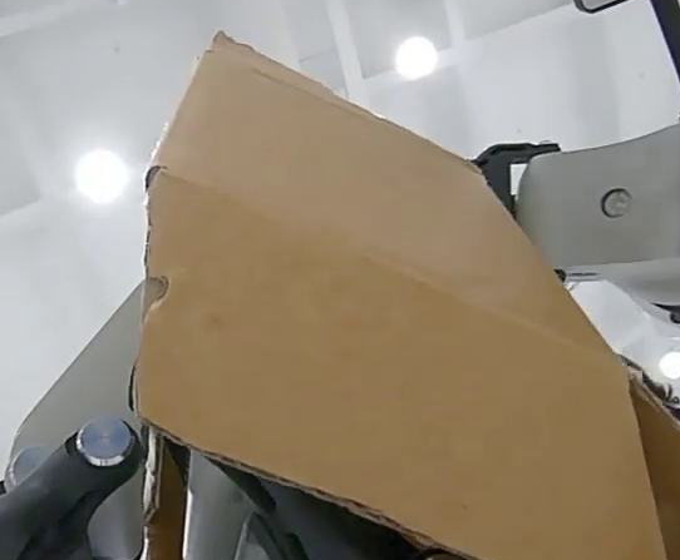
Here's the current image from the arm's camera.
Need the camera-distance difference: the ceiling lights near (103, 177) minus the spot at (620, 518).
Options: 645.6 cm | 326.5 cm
326.5 cm

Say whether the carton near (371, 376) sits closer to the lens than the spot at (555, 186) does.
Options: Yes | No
Yes

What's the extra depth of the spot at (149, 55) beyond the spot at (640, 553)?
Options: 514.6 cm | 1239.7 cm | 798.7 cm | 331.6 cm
331.6 cm

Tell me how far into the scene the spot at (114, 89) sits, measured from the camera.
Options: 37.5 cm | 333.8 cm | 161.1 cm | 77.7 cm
333.8 cm

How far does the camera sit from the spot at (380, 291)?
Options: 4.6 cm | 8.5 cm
8.5 cm

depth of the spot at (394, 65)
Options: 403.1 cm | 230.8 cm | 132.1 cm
403.1 cm

